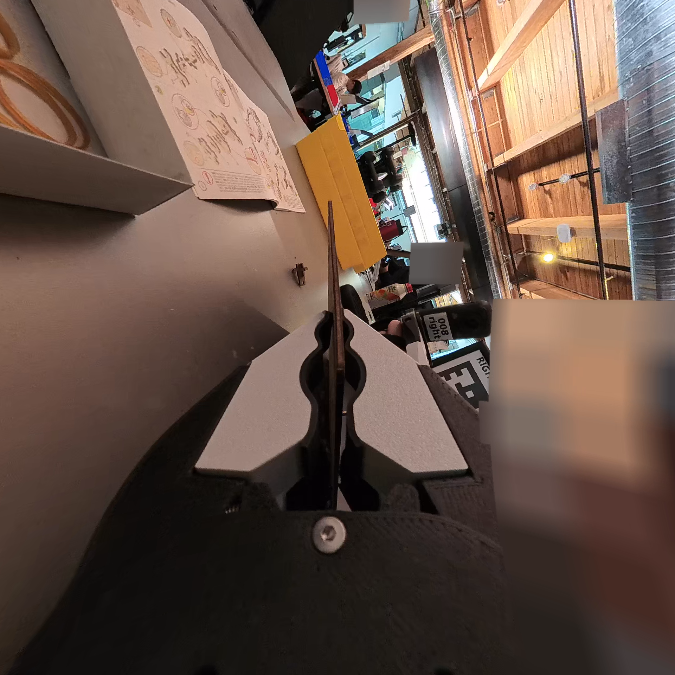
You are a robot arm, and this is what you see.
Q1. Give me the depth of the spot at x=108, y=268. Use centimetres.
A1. 11.1 centimeters

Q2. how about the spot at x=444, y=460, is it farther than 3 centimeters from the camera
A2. yes

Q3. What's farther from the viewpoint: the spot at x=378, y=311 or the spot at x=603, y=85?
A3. the spot at x=603, y=85

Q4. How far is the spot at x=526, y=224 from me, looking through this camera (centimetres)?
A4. 491.2 centimeters

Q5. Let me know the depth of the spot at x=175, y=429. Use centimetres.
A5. 7.5 centimeters

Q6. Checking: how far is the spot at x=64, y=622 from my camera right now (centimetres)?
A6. 4.4 centimeters

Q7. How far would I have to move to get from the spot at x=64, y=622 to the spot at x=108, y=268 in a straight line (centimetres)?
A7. 10.8 centimeters

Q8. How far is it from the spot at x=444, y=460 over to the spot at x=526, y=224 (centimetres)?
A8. 616.1 centimeters

